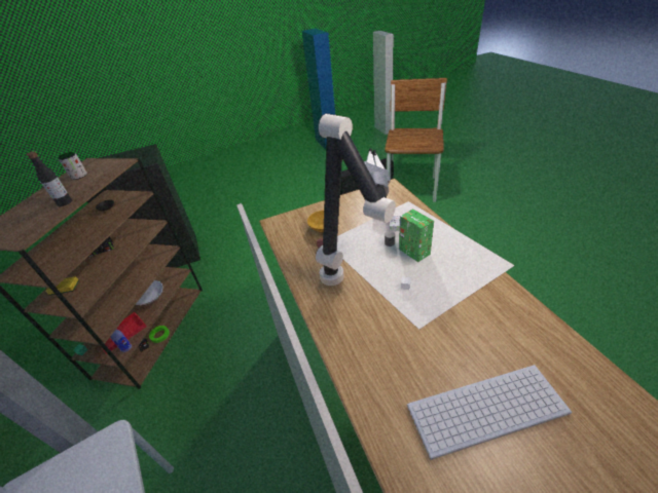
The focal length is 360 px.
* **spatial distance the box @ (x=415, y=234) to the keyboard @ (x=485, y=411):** 58 cm.
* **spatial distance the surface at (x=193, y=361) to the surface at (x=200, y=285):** 61 cm.
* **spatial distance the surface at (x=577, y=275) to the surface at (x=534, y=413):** 175 cm.
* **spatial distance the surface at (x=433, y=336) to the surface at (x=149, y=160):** 200 cm.
